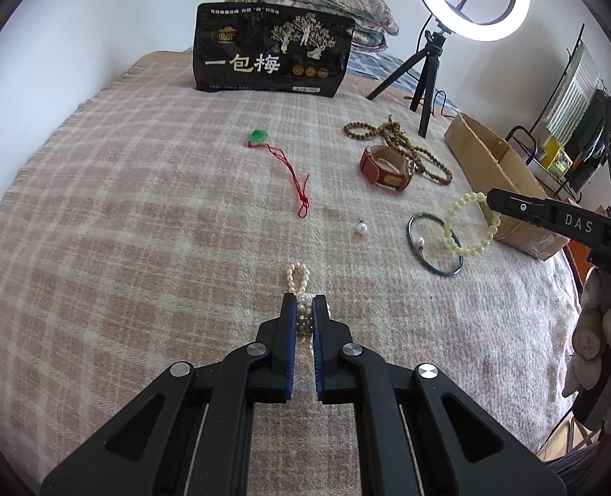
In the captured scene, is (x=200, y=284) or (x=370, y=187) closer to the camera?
(x=200, y=284)

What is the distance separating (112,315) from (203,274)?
70mm

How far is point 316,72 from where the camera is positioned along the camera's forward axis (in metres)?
0.312

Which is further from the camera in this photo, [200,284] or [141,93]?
[141,93]

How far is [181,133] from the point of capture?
0.221 m

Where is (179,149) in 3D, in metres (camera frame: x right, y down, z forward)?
(-0.125, -0.096, 0.205)

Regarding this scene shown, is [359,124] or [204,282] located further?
[359,124]

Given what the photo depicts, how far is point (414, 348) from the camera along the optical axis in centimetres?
15.2

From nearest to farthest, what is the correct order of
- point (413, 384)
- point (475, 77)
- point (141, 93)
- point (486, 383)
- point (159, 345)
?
point (413, 384), point (159, 345), point (486, 383), point (141, 93), point (475, 77)

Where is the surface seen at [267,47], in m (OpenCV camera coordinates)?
(-0.055, -0.293, 0.267)

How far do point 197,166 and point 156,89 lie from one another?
23.8 cm

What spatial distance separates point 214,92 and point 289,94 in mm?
118

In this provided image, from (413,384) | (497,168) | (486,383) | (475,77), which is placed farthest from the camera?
(475,77)

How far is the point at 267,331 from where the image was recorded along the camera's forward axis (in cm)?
9.0

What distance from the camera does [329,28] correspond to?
25.5cm

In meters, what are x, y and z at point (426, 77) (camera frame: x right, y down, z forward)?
(0.215, -0.296, 0.314)

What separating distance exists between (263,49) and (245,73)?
1.88 inches

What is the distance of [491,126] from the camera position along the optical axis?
1509 millimetres

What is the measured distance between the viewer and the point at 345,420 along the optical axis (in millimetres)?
118

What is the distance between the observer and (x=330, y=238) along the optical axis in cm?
18.8

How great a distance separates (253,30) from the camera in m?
0.238

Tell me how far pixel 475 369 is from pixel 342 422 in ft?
0.399

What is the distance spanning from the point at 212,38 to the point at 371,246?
1.136ft
